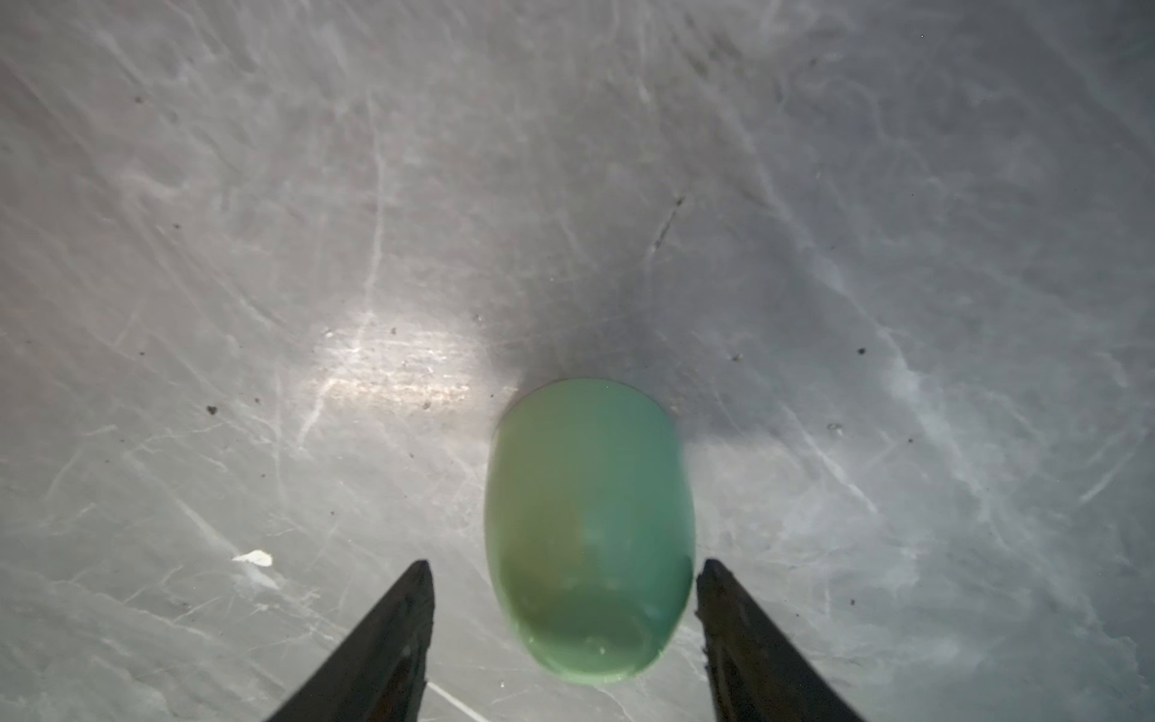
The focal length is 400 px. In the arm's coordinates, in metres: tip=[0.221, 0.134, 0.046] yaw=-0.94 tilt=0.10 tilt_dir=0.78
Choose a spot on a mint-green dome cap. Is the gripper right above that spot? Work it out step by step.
Mint-green dome cap: at (591, 531)
Spot straight below the gripper: (567, 583)
Offset right in the picture ≈ 0.005 m
Offset up in the picture ≈ 0.016 m
Picture right, in the arm's axes = (cos(yaw), sin(yaw)) = (cos(-0.94), sin(-0.94)) = (0.590, -0.808)
Picture up, in the arm's axes = (-sin(yaw), cos(yaw)) = (0.808, 0.590)
Move = offset right × picture right + offset up × picture up = 0.005 × (0.590, -0.808) + 0.016 × (0.808, 0.590) = (0.016, 0.005) m
New position = tip + move = (0.221, 0.134) + (0.016, 0.005) = (0.237, 0.139) m
Length of the move = √(0.016² + 0.005²) = 0.017 m
Lined up (within 0.02 m)? 0.017 < 0.02, so yes
